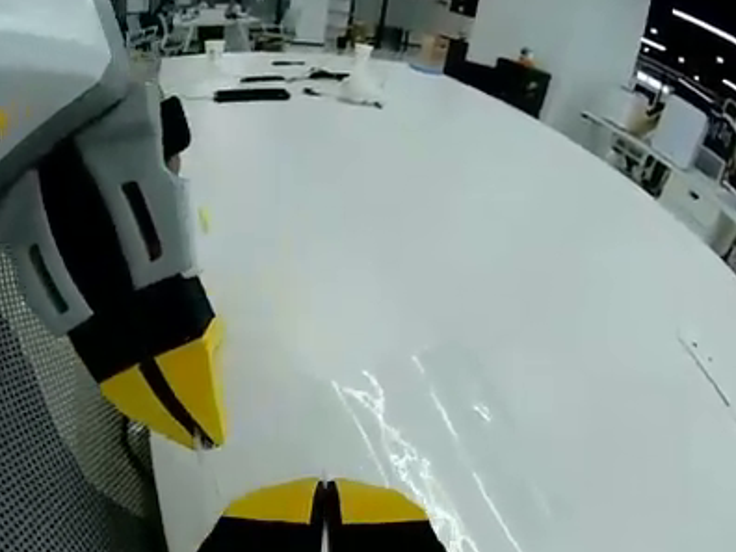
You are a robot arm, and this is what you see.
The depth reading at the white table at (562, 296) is 405 millimeters.
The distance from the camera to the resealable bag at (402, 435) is 242 millimeters.
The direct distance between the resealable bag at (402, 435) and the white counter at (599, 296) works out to 331 millimeters.
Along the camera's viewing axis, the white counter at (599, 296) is 425 millimeters out.
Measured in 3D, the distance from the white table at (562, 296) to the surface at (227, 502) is 384 millimeters.
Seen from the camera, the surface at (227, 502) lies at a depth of 182 millimeters.
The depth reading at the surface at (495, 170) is 668 millimeters.
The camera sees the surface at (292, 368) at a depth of 266 millimeters.
